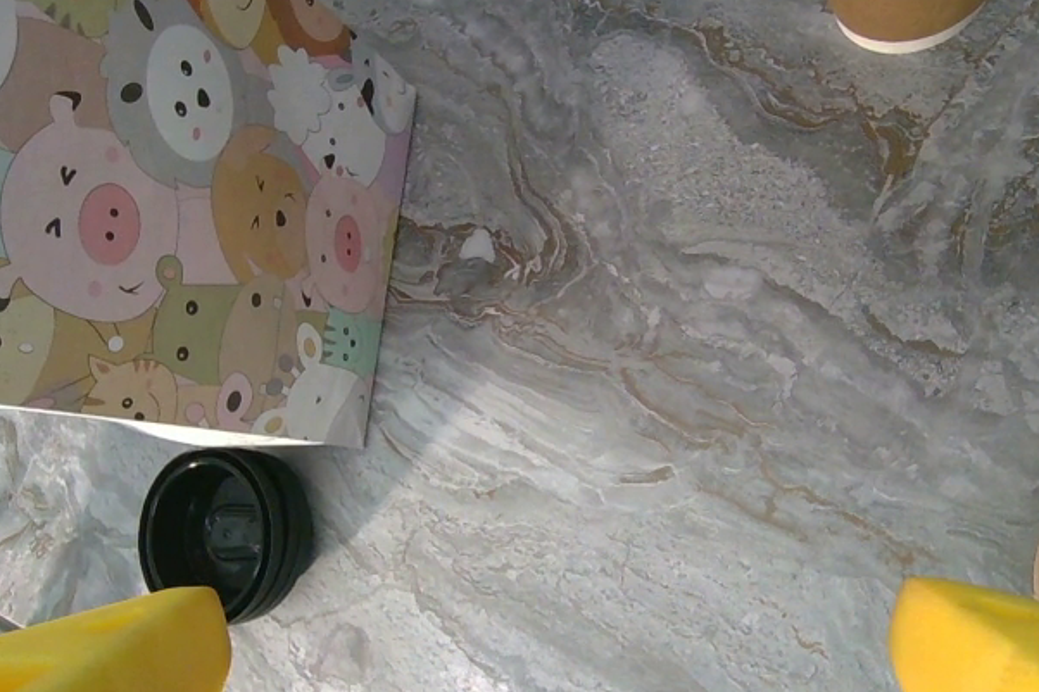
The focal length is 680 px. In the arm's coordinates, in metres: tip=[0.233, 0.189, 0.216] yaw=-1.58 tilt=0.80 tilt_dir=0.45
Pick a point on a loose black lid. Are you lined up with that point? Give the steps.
Loose black lid: pixel (225, 530)
Where the gripper would land if it went straight down: (767, 564)
Offset right in the picture ≈ -0.275 m
Offset up in the picture ≈ 0.017 m
Picture right, in the arm's axes = (cos(yaw), sin(yaw)) = (cos(-1.58), sin(-1.58)) = (-0.009, -1.000)
Picture up, in the arm's axes = (-sin(yaw), cos(yaw)) = (1.000, -0.009)
Move = offset right * picture right + offset up * picture up = -0.275 * (-0.009, -1.000) + 0.017 * (1.000, -0.009) = (0.019, 0.275) m
Goal = tip + move = (0.233, 0.189) + (0.019, 0.275) = (0.252, 0.464) m
Length of the move = sqrt(0.019^2 + 0.275^2) = 0.276 m
Lined up (within 0.02 m)? 0.276 >= 0.02, so no
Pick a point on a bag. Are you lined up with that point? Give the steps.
Bag: pixel (188, 188)
Where the gripper would land if it went straight down: (767, 564)
Offset right in the picture ≈ -0.179 m
Offset up in the picture ≈ 0.141 m
Picture right, in the arm's axes = (cos(yaw), sin(yaw)) = (cos(-1.58), sin(-1.58)) = (-0.009, -1.000)
Picture up, in the arm's axes = (-sin(yaw), cos(yaw)) = (1.000, -0.009)
Move = offset right * picture right + offset up * picture up = -0.179 * (-0.009, -1.000) + 0.141 * (1.000, -0.009) = (0.143, 0.178) m
Goal = tip + move = (0.233, 0.189) + (0.143, 0.178) = (0.376, 0.367) m
Length of the move = sqrt(0.143^2 + 0.178^2) = 0.228 m
Lined up (within 0.02 m)? 0.228 >= 0.02, so no
